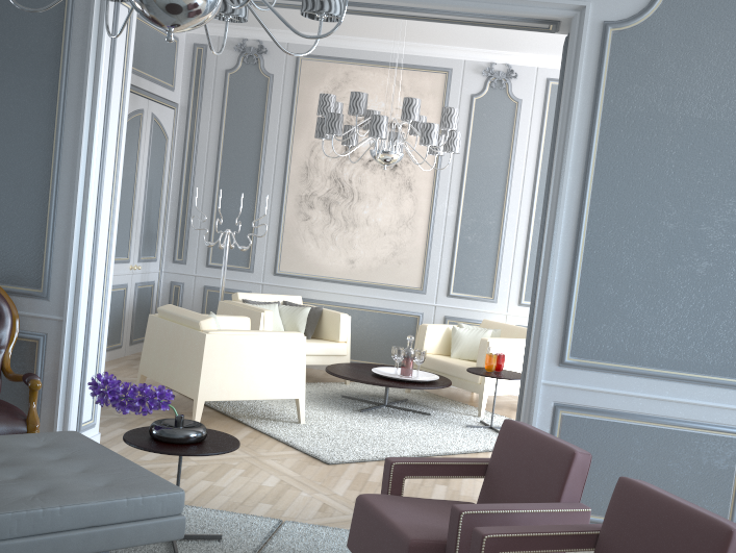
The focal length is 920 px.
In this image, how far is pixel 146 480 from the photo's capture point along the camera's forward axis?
2.88 metres

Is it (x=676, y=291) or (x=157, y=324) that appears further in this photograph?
(x=157, y=324)

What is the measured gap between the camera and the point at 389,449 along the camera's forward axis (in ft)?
16.9

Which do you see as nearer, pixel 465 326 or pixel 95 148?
pixel 95 148

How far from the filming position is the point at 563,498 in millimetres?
2773

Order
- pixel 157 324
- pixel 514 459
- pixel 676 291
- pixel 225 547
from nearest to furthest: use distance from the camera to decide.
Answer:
1. pixel 514 459
2. pixel 225 547
3. pixel 676 291
4. pixel 157 324

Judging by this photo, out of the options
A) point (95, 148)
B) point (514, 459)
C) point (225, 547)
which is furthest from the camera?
point (95, 148)

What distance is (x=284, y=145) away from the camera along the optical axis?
25.4 feet

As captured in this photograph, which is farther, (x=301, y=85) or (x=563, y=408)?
(x=301, y=85)

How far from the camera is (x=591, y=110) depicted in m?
3.82

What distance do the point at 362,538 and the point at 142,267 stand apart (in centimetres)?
502

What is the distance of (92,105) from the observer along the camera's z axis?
417 centimetres

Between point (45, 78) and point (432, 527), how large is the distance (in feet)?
8.90

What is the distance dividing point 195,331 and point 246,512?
1661 millimetres

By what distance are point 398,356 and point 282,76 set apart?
9.23ft

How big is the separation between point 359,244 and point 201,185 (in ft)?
4.71

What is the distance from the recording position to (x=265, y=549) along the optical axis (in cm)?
339

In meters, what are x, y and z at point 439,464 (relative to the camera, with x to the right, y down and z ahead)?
(0.24, 0.64, 3.12)

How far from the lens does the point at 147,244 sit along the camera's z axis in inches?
297

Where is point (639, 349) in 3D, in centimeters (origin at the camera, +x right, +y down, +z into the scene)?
(114, 31, 383)

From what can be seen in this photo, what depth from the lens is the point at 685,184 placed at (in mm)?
3773

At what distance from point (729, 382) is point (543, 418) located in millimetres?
777

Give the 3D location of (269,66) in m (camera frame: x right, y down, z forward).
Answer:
(-0.82, -1.74, 7.75)
